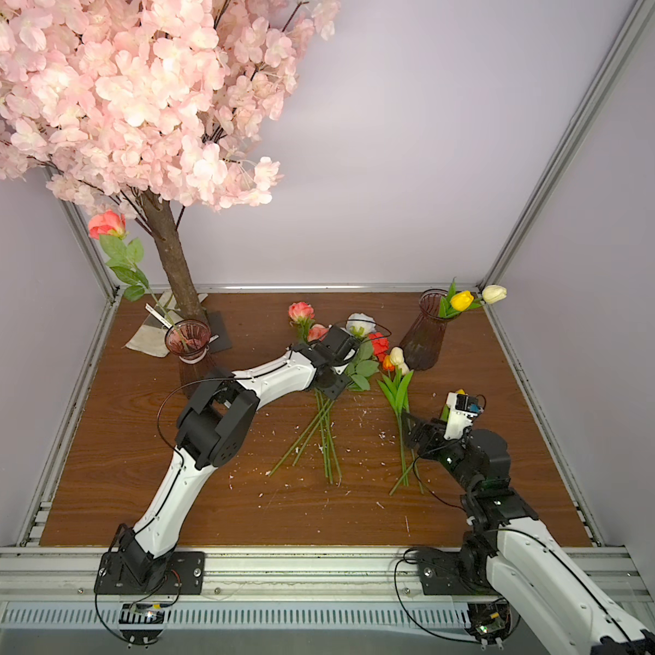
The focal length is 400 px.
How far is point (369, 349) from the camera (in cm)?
103.9
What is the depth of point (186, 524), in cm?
66.9
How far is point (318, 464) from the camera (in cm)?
88.5
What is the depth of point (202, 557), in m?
0.765
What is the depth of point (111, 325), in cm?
117.3
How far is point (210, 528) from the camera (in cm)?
81.0
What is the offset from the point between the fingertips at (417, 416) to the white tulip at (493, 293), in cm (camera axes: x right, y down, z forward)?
14.5, -26.2, -3.6
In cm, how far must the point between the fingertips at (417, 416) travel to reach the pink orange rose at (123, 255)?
69.9
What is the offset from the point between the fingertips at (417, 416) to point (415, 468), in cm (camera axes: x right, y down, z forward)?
0.0, 11.7, 1.3
